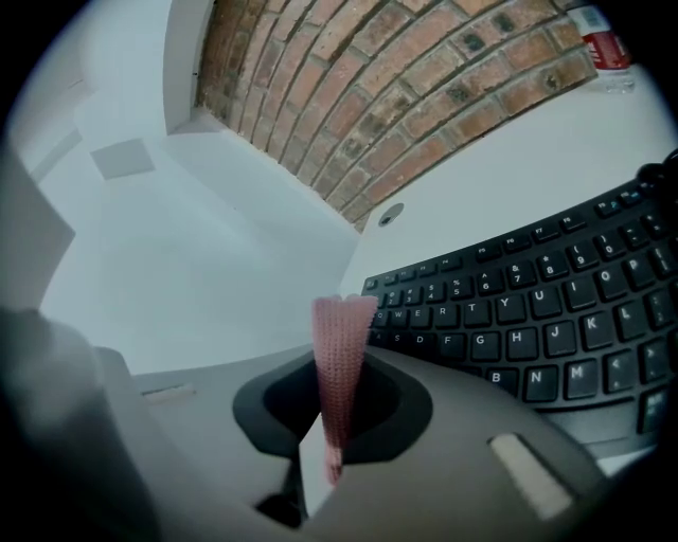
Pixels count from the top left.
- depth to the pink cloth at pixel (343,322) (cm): 7.1
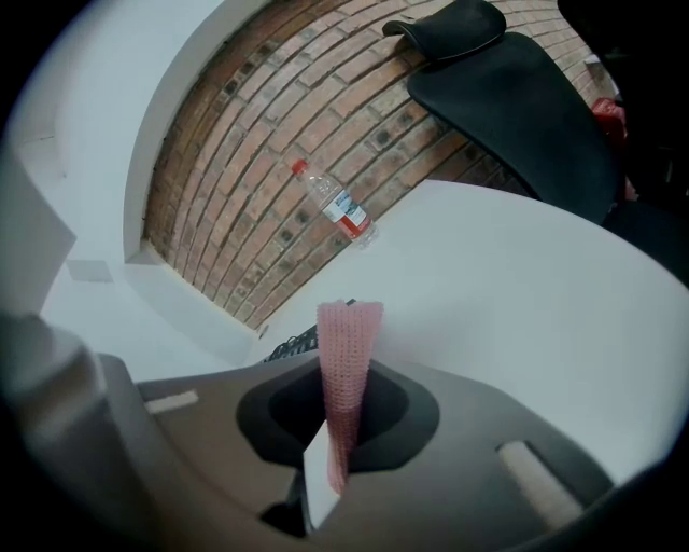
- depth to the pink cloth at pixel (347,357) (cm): 7.2
